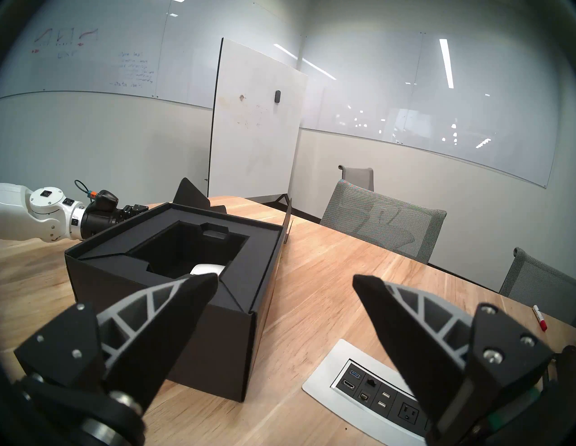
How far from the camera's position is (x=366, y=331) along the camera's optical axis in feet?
1.276

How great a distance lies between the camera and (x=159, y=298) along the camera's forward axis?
0.260 ft

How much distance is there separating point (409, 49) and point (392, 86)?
422 millimetres

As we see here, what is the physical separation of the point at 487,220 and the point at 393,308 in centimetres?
248.5

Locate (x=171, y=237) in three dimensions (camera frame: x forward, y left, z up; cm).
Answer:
(33.7, 18.5, -2.4)

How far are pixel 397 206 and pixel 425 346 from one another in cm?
86.1

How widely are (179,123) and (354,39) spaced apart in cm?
215.6

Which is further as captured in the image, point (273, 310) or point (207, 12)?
point (207, 12)

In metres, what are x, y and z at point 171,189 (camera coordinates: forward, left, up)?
(2.016, 1.116, 0.320)

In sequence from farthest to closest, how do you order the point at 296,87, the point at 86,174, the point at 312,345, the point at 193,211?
the point at 296,87 > the point at 86,174 > the point at 193,211 > the point at 312,345

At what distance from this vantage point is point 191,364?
0.711 feet

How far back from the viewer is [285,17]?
219.6 cm

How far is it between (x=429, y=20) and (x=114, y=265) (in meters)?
3.027

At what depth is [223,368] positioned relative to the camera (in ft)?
0.693

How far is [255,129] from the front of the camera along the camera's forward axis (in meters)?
2.189

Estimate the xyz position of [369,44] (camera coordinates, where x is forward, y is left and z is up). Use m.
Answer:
(2.120, -0.914, 1.981)

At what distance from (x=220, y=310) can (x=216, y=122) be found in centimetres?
200.6

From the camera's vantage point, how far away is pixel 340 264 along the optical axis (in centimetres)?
60.8

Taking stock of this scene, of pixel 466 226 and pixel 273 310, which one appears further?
pixel 466 226

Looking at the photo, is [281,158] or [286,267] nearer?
[286,267]

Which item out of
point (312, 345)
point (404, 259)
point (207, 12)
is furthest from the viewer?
point (207, 12)

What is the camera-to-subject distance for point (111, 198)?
38.2 centimetres

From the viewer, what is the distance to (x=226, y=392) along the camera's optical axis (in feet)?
0.763
